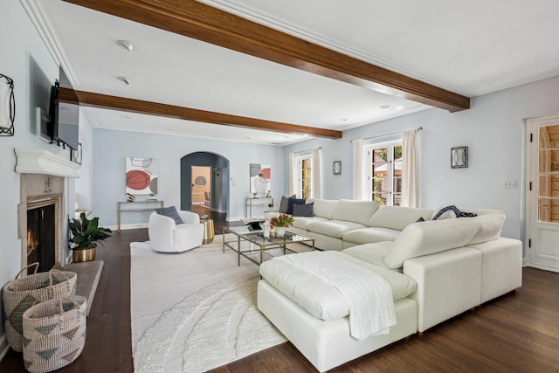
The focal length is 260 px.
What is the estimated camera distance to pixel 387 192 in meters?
5.71

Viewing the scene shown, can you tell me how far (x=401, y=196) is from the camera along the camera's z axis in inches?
211

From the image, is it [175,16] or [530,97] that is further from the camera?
[530,97]

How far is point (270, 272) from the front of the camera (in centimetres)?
222

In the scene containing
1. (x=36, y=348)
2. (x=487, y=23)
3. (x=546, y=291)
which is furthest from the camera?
(x=546, y=291)

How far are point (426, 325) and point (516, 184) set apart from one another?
10.0ft

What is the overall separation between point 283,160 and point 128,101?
5852 mm

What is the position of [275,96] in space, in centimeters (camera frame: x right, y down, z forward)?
(-6, -148, 432)

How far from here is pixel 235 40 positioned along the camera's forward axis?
7.25 feet

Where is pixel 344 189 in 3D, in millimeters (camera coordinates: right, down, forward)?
(1677, 68, 6766)

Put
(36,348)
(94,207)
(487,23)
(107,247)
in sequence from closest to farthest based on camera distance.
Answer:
(36,348), (487,23), (107,247), (94,207)

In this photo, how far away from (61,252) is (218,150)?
18.3 ft

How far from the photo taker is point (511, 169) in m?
3.82

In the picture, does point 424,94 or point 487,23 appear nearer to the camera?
point 487,23

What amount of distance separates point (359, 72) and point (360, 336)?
2.60 m

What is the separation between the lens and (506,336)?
2049 millimetres

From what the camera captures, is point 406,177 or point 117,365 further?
point 406,177

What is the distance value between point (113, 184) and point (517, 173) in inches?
330

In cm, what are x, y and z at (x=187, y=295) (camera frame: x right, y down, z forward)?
(-98, 116, 278)

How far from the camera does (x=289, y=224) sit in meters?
3.94

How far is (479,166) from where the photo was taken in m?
4.19

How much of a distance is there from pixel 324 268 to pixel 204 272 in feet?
6.64

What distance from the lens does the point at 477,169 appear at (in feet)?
13.8
